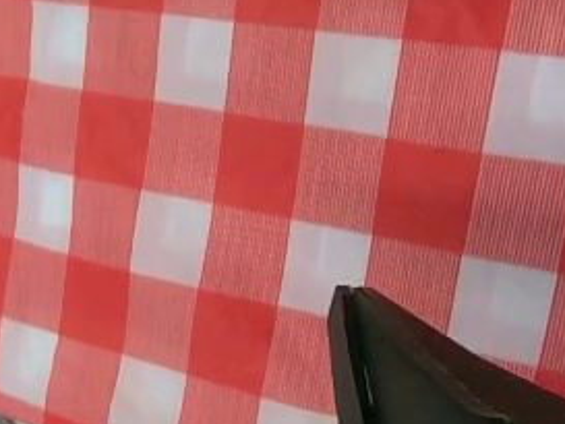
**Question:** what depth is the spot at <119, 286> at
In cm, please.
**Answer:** 30.6 centimetres

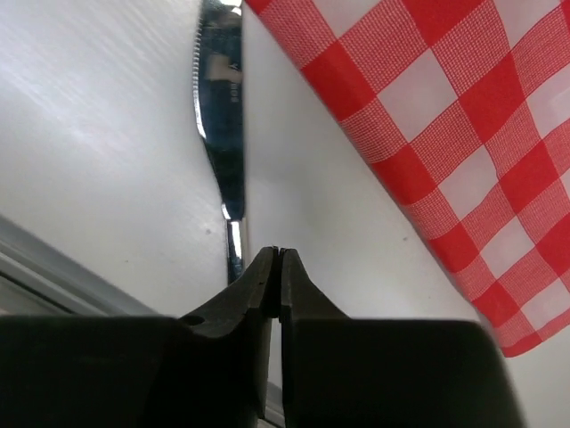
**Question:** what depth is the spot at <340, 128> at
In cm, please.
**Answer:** 17.7 centimetres

